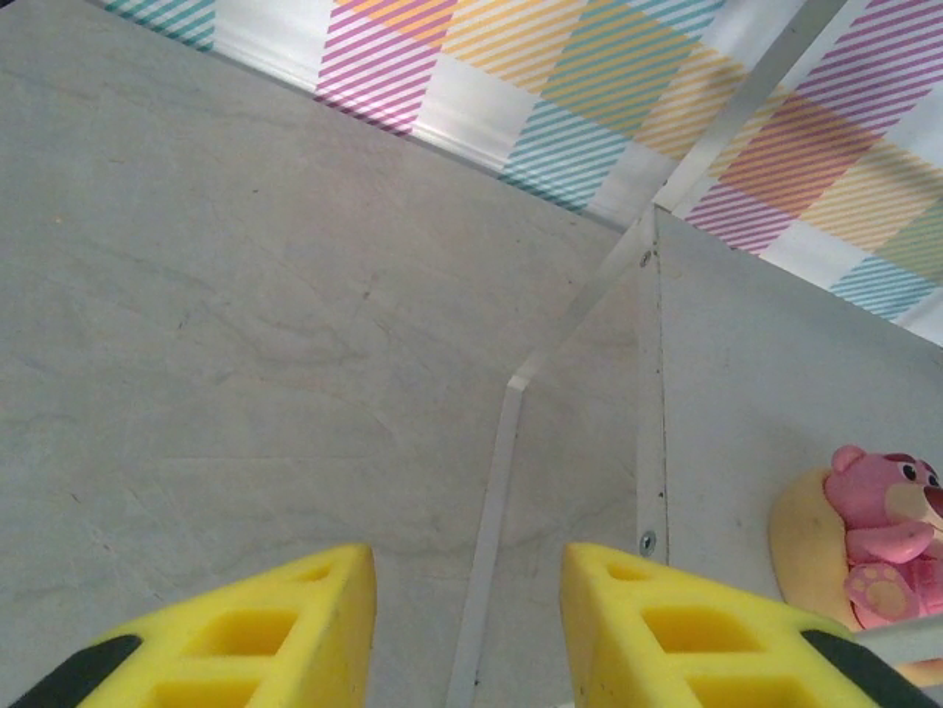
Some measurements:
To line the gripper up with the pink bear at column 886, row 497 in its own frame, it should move 11.4 centimetres right and 3.0 centimetres down.
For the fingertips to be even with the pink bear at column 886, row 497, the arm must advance 5.5 centimetres.
